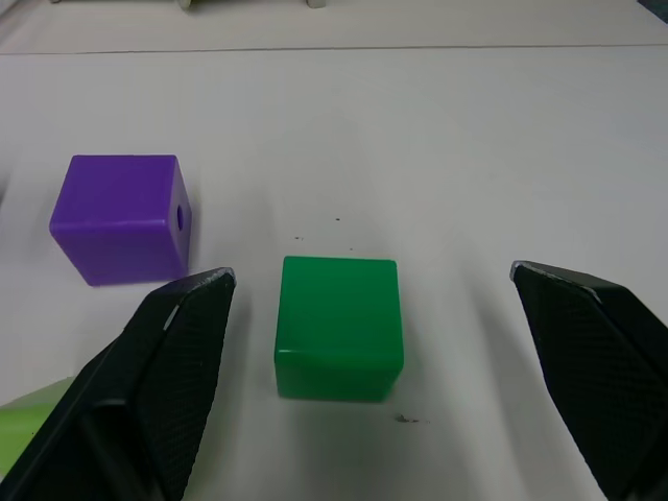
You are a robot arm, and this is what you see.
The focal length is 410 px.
The purple block seen at (120, 219) and the dark green block seen at (340, 325) sit about 3 in from each other.
The photo places the purple block seen at (120, 219) at a depth of 4 in.
The distance between the lens and the dark green block seen at (340, 325) is 4 in.
